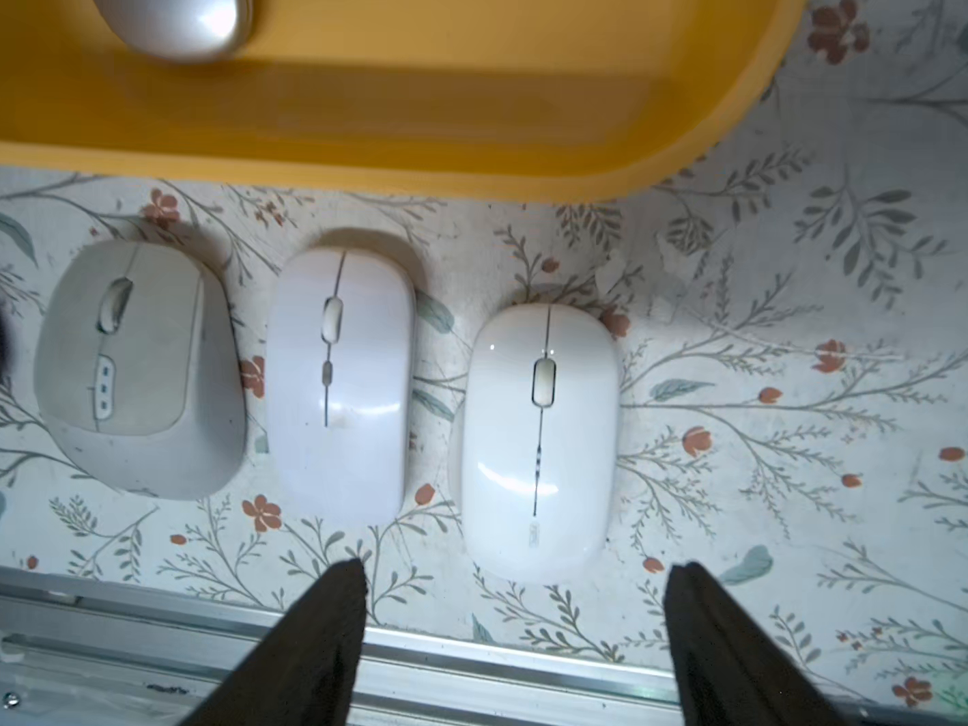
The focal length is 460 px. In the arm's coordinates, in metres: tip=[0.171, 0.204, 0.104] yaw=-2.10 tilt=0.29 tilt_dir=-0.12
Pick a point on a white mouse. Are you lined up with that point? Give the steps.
White mouse: at (542, 373)
Going straight down, the gripper lands at: (545, 433)
Offset right in the picture ≈ -0.002 m
Offset up in the picture ≈ 0.019 m
Picture right, in the arm's axes = (cos(yaw), sin(yaw)) = (cos(-2.10), sin(-2.10)) = (-0.505, -0.863)
Picture up, in the arm's axes = (-sin(yaw), cos(yaw)) = (0.863, -0.505)
Move = offset right * picture right + offset up * picture up = -0.002 * (-0.505, -0.863) + 0.019 * (0.863, -0.505) = (0.017, -0.008) m
Target = tip + move = (0.171, 0.204) + (0.017, -0.008) = (0.188, 0.196) m
Length of the move = sqrt(0.017^2 + (-0.008)^2) = 0.019 m
Lined up (within 0.02 m)? 0.019 < 0.02, so yes
